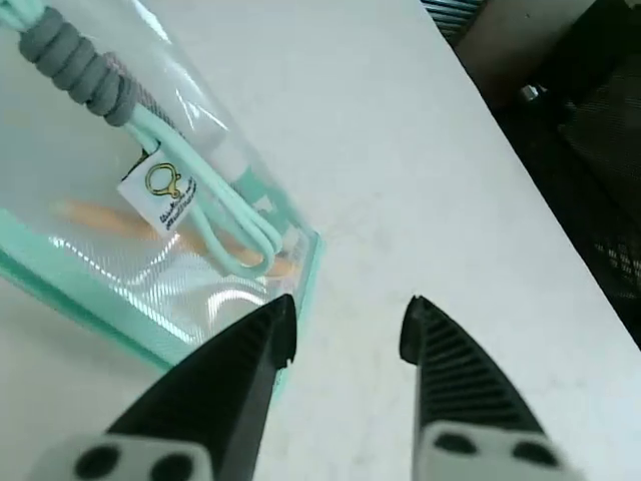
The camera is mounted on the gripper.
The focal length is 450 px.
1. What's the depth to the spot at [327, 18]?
45.6 centimetres
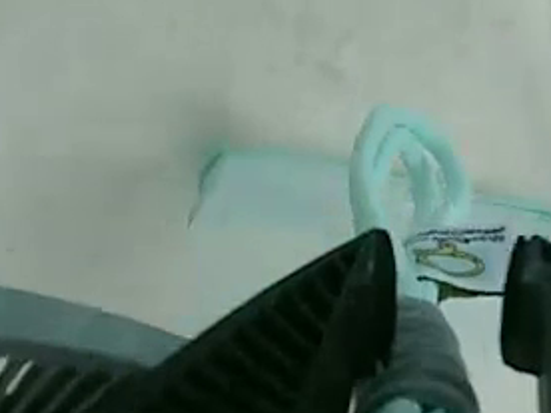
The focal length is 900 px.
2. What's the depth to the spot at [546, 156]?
27.7 centimetres
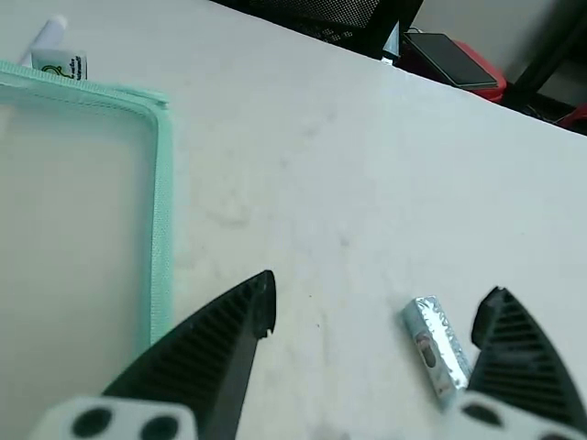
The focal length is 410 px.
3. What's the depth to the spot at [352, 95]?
35.5 centimetres
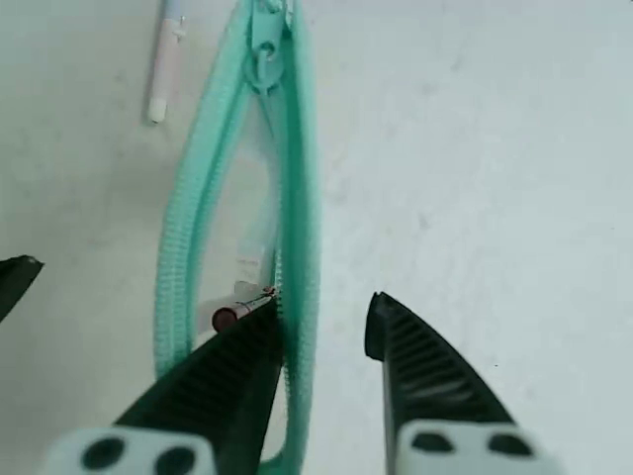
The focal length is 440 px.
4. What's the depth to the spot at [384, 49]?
33.2 centimetres
